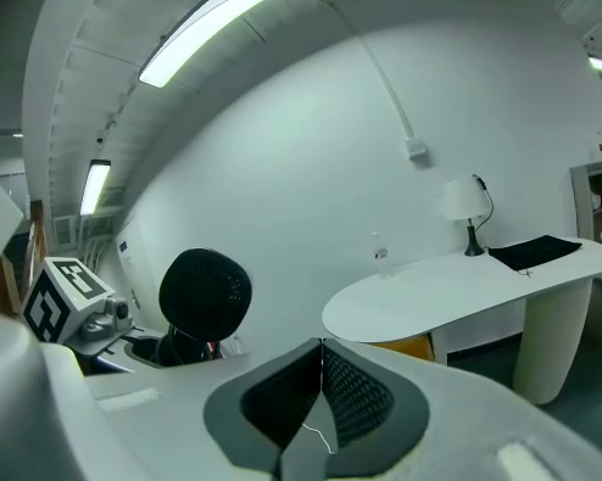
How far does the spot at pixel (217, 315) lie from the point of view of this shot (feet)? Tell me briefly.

The depth of the spot at pixel (217, 315) is 0.4 ft.

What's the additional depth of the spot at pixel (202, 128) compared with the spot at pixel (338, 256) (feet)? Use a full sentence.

With the spot at pixel (338, 256) set to zero depth, the spot at pixel (202, 128) sits at 1.0 ft.

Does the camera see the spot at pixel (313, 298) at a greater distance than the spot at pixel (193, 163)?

Nope

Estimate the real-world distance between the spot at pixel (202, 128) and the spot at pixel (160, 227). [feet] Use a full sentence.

The spot at pixel (202, 128) and the spot at pixel (160, 227) sit about 3.7 ft from each other.

